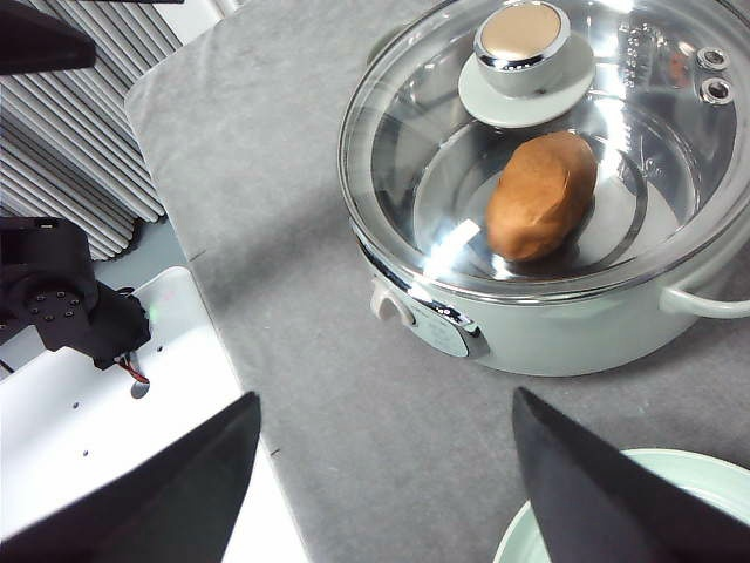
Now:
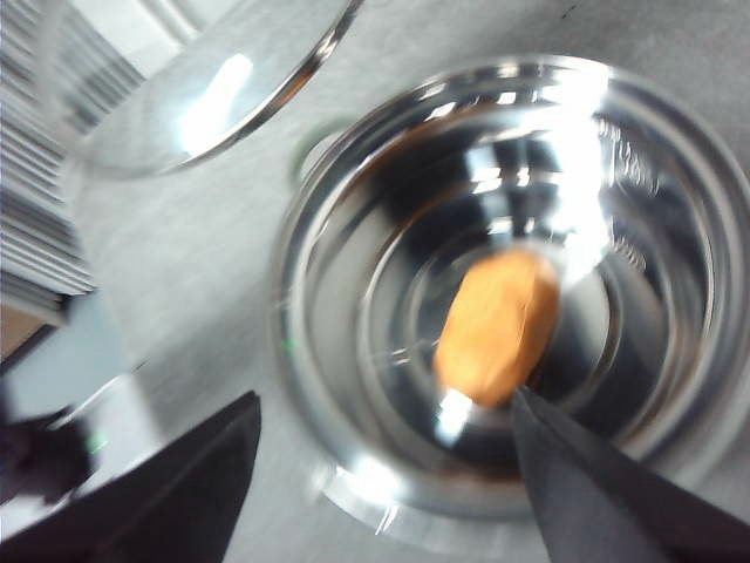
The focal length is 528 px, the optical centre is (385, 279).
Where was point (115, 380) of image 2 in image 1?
[173, 268]
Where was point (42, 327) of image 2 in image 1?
hidden
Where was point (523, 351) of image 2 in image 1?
[565, 206]
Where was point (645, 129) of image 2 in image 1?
[680, 21]
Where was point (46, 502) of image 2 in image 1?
[97, 367]
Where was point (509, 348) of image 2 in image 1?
[553, 199]
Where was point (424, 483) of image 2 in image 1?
[480, 277]
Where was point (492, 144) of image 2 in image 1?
hidden
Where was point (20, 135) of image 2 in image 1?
[67, 94]
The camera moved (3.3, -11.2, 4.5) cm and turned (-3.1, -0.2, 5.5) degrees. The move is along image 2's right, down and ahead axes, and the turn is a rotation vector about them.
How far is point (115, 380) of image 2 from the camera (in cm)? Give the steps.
Same point in image 1: (173, 268)
Lens distortion: small
Without the rotation = (173, 268) rotated by (3.1, 0.2, -5.5) degrees = (173, 260)
Disparity in y = 260 - 380 = -120 px
Pixels from centre = 260 - 279 = -19 px
Depth = (focal length × move down - pixels from centre × move ahead) / disparity = (528 × (-11.2) - (-19) × 4.5) / (-120) = (-5913.6 - (-85.5)) / (-120) = -5828.1 / (-120) = 48.6 cm
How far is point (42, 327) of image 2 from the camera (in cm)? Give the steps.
Same point in image 1: hidden, so can't triangulate
Estimated depth ≈ 170.8 cm
